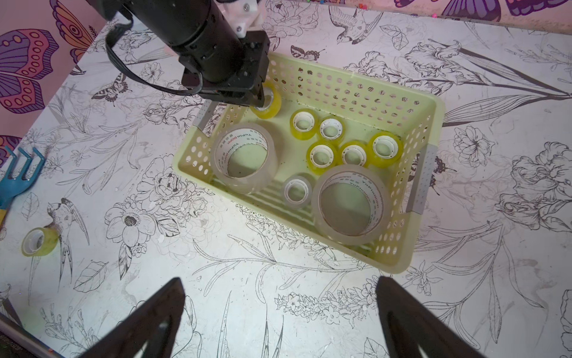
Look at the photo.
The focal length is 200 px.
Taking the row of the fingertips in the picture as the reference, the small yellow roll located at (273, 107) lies above it.
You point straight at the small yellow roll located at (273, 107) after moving 15 millimeters to the left and 37 millimeters up.
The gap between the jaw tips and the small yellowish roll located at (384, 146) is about 292 millimeters.
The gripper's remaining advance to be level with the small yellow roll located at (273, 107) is 262 millimeters.
